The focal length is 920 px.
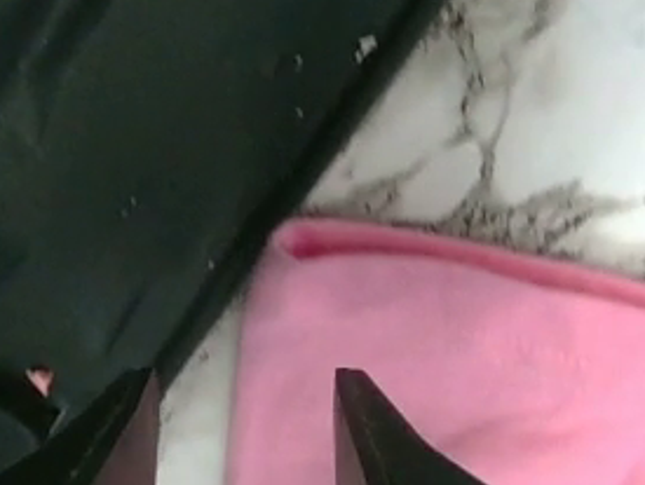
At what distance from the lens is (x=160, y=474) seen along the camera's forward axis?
193 millimetres

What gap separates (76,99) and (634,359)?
4.35 inches

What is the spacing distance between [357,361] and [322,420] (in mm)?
16

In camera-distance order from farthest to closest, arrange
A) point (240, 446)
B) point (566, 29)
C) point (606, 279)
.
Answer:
point (240, 446), point (606, 279), point (566, 29)

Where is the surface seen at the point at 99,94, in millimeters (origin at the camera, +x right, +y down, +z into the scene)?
(-37, -24, 152)

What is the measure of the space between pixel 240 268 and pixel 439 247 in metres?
0.036

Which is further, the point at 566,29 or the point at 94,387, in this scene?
the point at 94,387

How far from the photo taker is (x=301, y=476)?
0.625 ft

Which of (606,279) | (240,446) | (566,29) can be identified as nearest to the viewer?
(566,29)

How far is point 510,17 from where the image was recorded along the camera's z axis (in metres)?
0.142

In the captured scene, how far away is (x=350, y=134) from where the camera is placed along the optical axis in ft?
0.503

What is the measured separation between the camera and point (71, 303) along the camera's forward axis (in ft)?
0.566

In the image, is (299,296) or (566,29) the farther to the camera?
(299,296)

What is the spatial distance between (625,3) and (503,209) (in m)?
0.038

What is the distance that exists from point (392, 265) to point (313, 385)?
3.2 centimetres

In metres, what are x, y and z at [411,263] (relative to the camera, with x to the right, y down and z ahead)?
(0.015, 0.004, 0.162)

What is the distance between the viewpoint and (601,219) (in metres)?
0.159

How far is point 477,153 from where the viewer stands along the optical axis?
154 mm

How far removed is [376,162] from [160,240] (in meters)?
0.041

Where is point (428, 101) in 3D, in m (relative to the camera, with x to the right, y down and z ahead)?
(0.017, -0.023, 0.150)

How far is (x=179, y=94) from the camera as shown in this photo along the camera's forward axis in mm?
151

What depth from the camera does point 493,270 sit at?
0.538 ft
